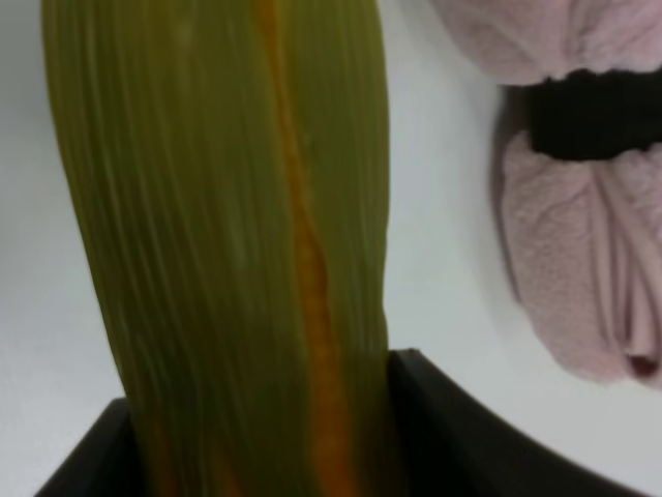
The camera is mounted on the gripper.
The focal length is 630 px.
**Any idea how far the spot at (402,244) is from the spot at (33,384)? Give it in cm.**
Around 14.1 centimetres, point to point.

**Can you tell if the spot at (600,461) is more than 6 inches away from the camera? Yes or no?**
Yes

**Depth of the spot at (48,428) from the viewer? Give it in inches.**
It's roughly 8.8 inches from the lens.

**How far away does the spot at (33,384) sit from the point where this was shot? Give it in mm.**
It's about 219 millimetres away.

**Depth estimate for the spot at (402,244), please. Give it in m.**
It's roughly 0.244 metres from the lens.

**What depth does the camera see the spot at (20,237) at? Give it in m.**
0.210 metres.

